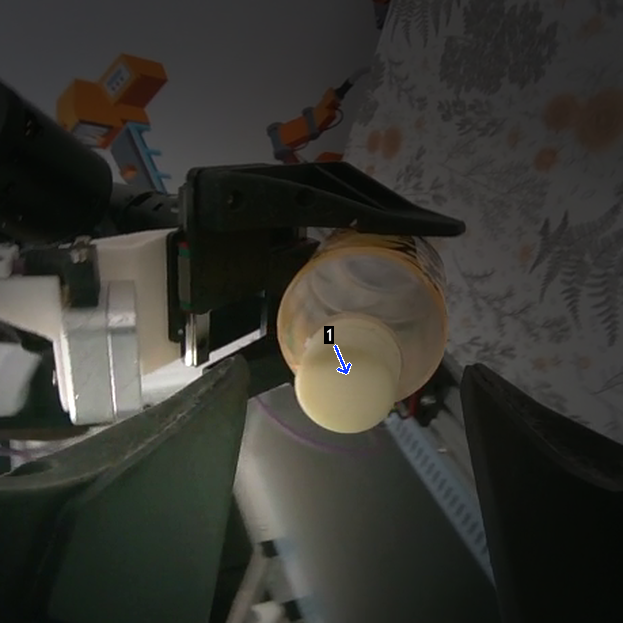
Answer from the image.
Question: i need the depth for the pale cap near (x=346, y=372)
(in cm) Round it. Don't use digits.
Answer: Fifteen centimetres

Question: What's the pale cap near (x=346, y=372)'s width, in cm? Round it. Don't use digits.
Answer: Three centimetres

